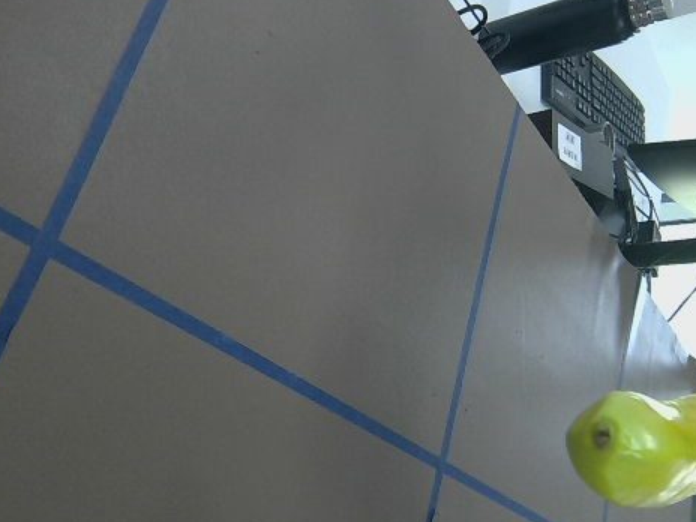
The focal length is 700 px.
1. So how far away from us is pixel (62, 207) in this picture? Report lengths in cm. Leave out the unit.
35.1
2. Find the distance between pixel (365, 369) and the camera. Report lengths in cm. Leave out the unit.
52.9
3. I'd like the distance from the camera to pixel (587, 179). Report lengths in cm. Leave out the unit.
100.4
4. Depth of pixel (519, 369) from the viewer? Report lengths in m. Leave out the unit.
0.725
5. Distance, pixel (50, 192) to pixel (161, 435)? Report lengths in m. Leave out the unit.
0.144
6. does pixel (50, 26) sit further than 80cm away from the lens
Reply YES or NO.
NO
